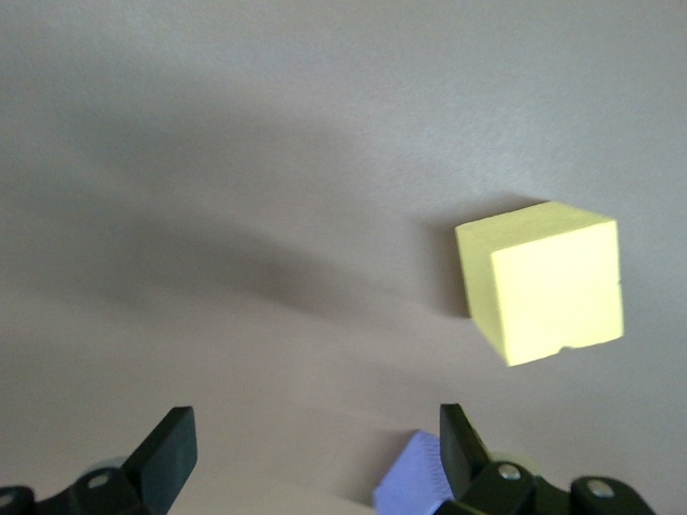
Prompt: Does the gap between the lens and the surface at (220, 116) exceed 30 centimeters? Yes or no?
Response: No.

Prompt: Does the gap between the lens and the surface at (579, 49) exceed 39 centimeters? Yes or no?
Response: No.

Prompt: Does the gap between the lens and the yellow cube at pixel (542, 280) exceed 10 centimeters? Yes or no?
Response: Yes.

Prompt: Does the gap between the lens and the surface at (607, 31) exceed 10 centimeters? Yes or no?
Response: Yes.

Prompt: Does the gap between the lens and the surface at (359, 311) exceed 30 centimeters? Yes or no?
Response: No.

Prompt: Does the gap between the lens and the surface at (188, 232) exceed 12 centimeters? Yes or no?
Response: Yes.

